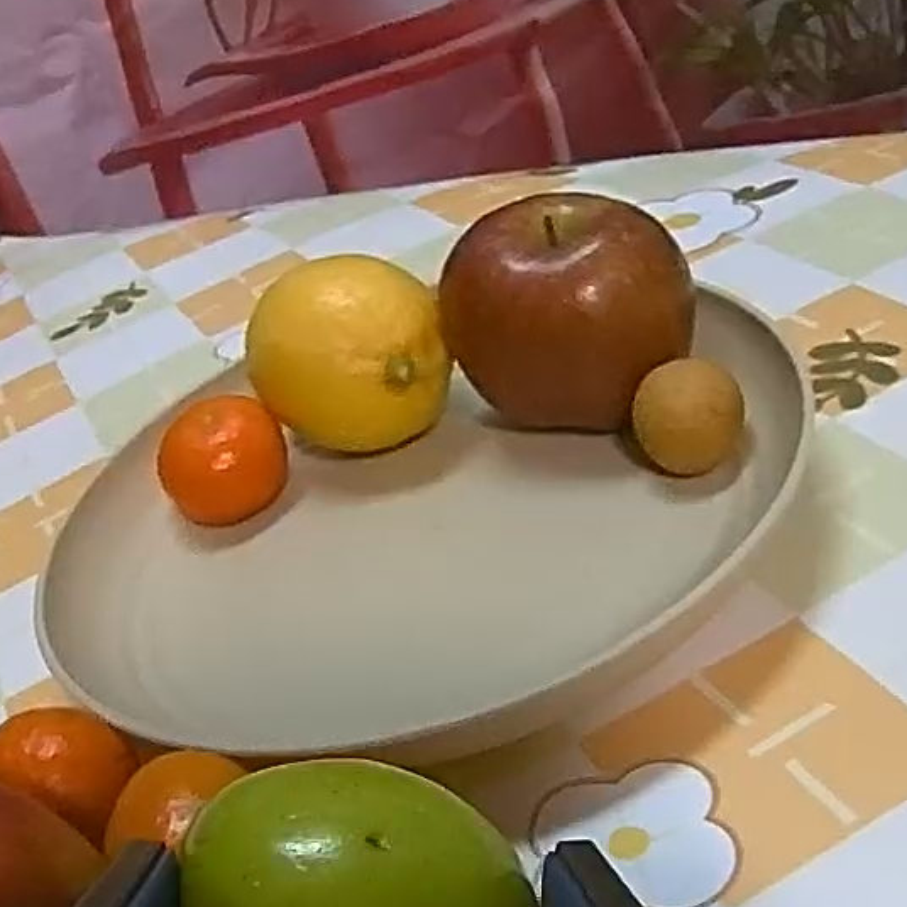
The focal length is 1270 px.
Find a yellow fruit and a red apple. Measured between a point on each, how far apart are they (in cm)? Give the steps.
Yellow fruit: at (339, 351), depth ≈ 32.7 cm
Red apple: at (566, 296), depth ≈ 29.8 cm
Difference in the image plane ≈ 5.6 cm
Depth difference = 32.7 − 29.8 = 2.9 cm
Straight-line distance = √(difference in the image plane² + depth difference²) = √(5.6² + 2.9²) = 6.3 cm
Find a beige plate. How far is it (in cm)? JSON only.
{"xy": [442, 594], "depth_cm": 29.8}
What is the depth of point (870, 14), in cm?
103.8
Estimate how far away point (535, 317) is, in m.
0.30
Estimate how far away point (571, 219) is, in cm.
30.8
